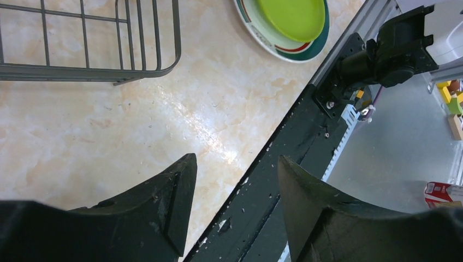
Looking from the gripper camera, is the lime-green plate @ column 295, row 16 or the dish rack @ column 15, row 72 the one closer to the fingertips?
The dish rack

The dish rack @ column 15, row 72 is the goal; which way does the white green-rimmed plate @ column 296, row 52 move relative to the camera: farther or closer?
Closer

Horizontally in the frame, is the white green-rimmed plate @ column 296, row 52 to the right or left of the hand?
Right

